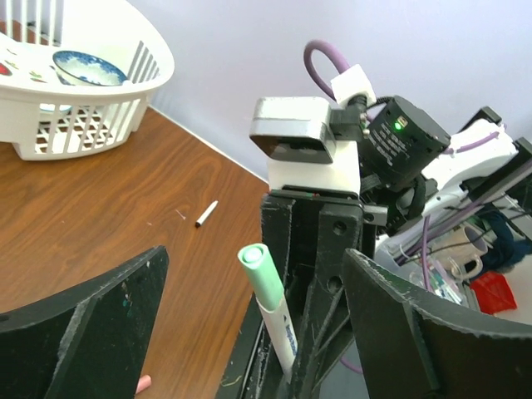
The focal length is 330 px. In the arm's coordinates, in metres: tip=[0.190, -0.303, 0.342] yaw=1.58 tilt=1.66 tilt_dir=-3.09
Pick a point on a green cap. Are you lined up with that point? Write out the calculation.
Green cap: pixel (255, 259)
Spot straight below the gripper: below the image
Offset right in the image ≈ -0.007 m
Offset up in the image ≈ -0.016 m, after correcting for the viewing angle (in raw pixels, the point is above the landing spot)
Image right, in the arm's axes = (cos(yaw), sin(yaw)) = (cos(1.58), sin(1.58)) = (-0.009, 1.000)
Image up, in the arm's axes = (-sin(yaw), cos(yaw)) = (-1.000, -0.009)
Move = offset right × image right + offset up × image up = -0.007 × (-0.009, 1.000) + (-0.016) × (-1.000, -0.009) = (0.016, -0.007) m
Goal = tip + move = (0.190, -0.303) + (0.016, -0.007) = (0.206, -0.310) m
Distance to move = √(0.016² + (-0.007)²) = 0.017 m
Lined up (within 0.02 m)? 0.017 < 0.02, so yes
